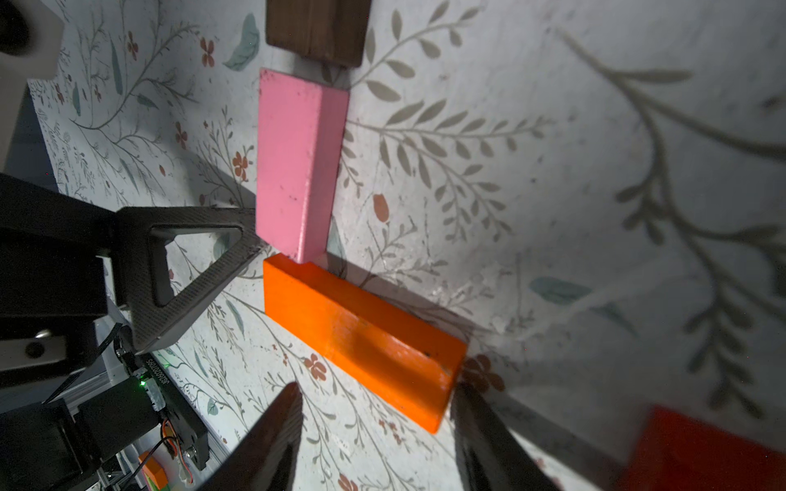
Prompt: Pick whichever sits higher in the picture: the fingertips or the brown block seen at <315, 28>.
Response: The brown block seen at <315, 28>.

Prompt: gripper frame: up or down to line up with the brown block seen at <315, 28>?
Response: Up.

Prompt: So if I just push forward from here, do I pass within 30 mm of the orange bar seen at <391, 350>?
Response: Yes.

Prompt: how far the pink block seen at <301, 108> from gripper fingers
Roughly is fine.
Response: 94 mm.

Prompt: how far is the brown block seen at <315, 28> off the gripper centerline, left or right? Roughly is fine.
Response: Left by 19 mm.

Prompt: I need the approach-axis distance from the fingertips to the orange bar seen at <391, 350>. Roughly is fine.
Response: 5 mm.

